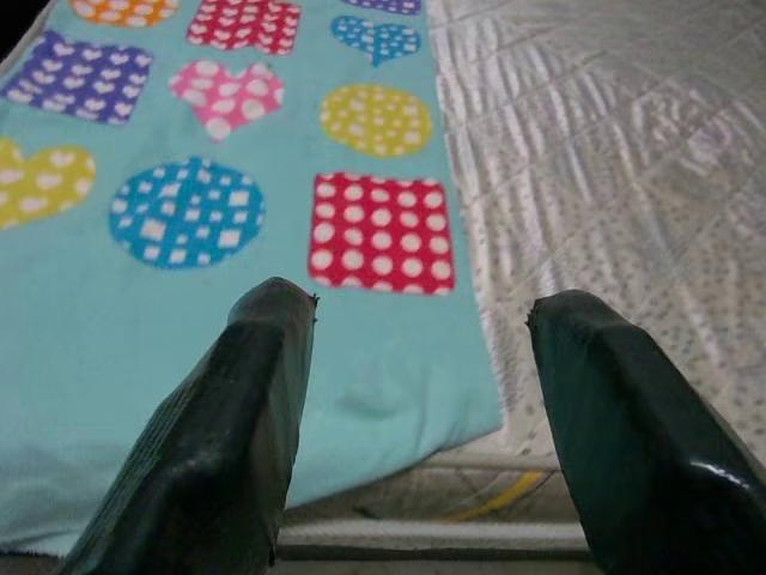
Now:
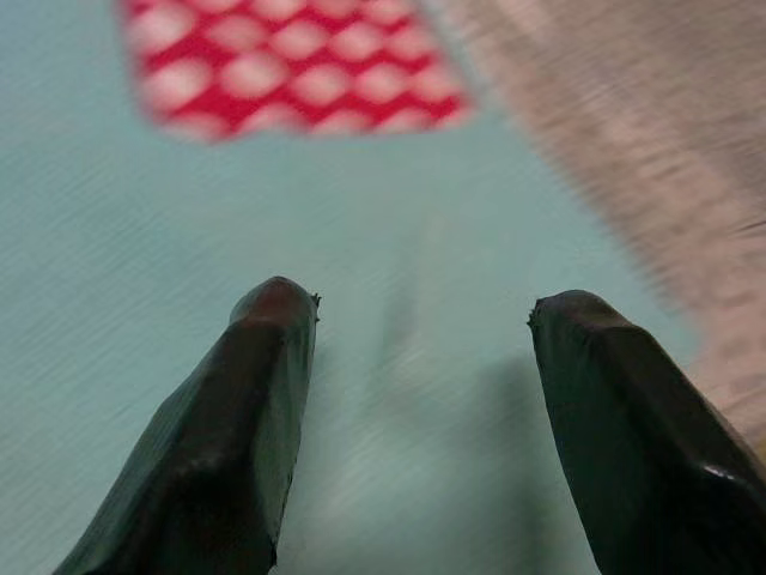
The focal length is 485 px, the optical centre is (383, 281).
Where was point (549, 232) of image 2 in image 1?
[448, 346]
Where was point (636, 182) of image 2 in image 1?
[520, 334]
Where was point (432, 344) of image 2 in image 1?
[376, 370]
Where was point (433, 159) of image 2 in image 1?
[415, 307]
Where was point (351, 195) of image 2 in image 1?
[374, 315]
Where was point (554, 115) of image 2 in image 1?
[495, 293]
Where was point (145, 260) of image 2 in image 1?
hidden
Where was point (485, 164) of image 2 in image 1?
[438, 312]
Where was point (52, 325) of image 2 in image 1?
hidden
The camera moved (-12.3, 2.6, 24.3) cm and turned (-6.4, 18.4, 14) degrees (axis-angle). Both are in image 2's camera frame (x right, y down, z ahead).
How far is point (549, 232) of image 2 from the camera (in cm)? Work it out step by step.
Same point in image 1: (448, 346)
Lens distortion: small
With the camera's turn undone = (448, 346) rotated by (6.4, -18.4, -14) degrees = (300, 293)
Disparity in x = 300 − 549 = -249 px
Pixels from centre = 300 − 383 = -83 px
Depth = (focal length × move right − pixels from centre × move ahead) ÷ disparity = (485 × (-12.3) − (-83) × 24.3) ÷ (-249) = (-5965.5 − (-2016.9)) ÷ (-249) = -3948.6 ÷ (-249) = 15.9 cm
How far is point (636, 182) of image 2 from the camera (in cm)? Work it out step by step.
Same point in image 1: (520, 334)
Lens distortion: small
With the camera's turn undone = (520, 334) rotated by (6.4, -18.4, -14) degrees = (364, 264)
Disparity in x = 364 − 636 = -272 px
Pixels from centre = 364 − 383 = -19 px
Depth = (focal length × move right − pixels from centre × move ahead) ÷ disparity = (485 × (-12.3) − (-19) × 24.3) ÷ (-272) = (-5965.5 − (-461.7)) ÷ (-272) = -5503.8 ÷ (-272) = 20.2 cm
